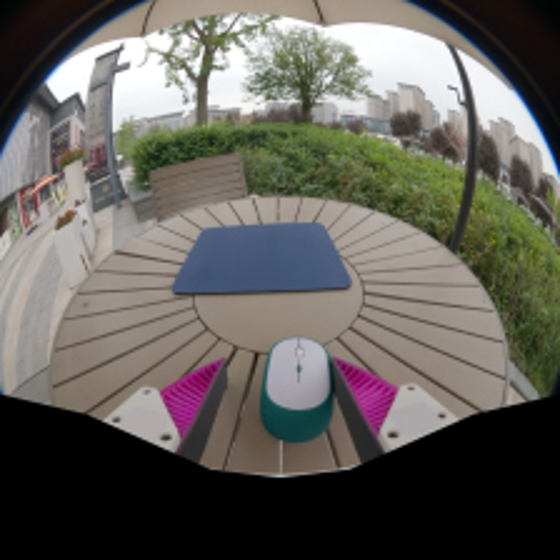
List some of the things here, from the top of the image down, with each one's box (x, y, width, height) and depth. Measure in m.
- brown wooden chair: [150, 152, 98, 68], 0.880 m
- blue mouse pad: [172, 222, 178, 73], 0.348 m

